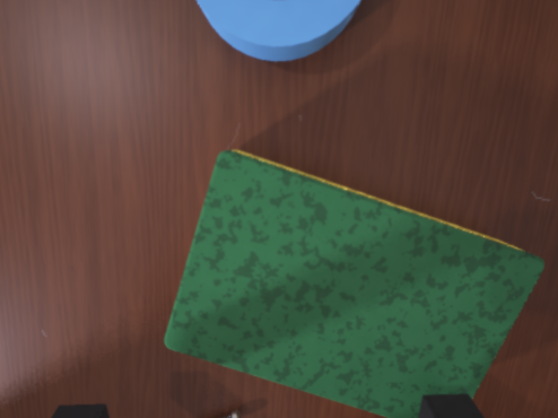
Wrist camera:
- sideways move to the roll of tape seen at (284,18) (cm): right by 0.6
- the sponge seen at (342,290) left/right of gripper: right
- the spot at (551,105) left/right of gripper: right
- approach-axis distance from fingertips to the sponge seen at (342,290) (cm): 1.6
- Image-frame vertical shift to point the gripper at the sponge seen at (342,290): up
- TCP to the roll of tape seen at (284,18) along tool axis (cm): 3.6
